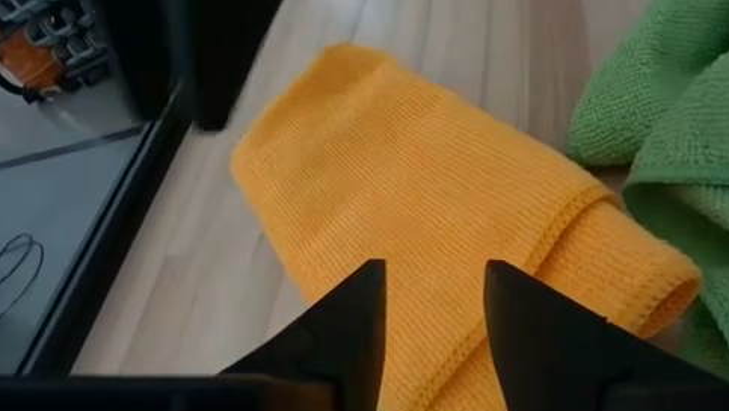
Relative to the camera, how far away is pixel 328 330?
71 mm

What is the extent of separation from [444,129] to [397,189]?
31 millimetres

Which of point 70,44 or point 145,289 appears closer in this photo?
point 145,289

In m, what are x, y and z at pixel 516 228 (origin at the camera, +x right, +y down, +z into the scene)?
(0.047, 0.007, 0.149)

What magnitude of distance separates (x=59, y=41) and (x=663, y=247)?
3264 mm

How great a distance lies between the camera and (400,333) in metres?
0.154

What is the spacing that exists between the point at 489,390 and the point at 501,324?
0.055 metres

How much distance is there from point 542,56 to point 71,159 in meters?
2.794

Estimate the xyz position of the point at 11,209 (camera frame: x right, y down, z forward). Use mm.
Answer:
(-1763, 19, 2558)

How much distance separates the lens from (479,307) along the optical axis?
0.145 meters

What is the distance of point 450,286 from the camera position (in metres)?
0.154

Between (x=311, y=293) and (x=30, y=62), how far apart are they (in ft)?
11.041

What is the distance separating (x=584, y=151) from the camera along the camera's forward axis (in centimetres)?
17.5

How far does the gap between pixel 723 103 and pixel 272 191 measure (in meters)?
0.177

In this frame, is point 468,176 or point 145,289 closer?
point 468,176

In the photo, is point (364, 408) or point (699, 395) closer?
point (699, 395)

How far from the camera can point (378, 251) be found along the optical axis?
0.591 feet

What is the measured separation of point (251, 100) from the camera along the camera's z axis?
344mm

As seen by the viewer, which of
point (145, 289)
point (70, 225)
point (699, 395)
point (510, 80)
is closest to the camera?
point (699, 395)

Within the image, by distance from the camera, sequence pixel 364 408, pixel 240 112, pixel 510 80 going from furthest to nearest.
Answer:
pixel 240 112
pixel 510 80
pixel 364 408

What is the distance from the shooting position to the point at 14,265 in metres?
2.231

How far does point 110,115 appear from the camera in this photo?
2.600m

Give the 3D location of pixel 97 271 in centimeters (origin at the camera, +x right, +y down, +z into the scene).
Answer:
(-16.0, 3.9, 30.4)
